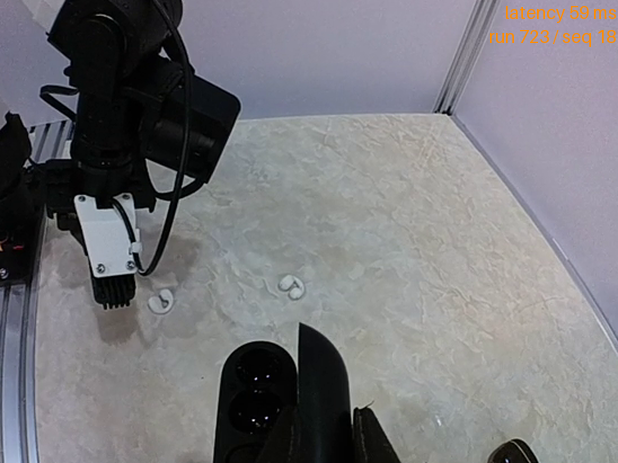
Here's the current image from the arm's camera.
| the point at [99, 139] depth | 25.8 cm. |
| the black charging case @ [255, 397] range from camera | 10.7 cm. |
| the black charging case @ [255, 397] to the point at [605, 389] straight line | 50.9 cm. |
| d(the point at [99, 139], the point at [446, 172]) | 50.8 cm. |
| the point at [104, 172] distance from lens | 28.0 cm. |
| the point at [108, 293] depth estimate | 27.4 cm. |
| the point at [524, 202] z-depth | 60.4 cm. |
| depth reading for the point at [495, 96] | 63.2 cm. |
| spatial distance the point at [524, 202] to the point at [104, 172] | 63.4 cm. |
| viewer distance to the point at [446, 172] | 59.2 cm. |
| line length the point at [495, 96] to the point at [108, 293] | 69.0 cm. |
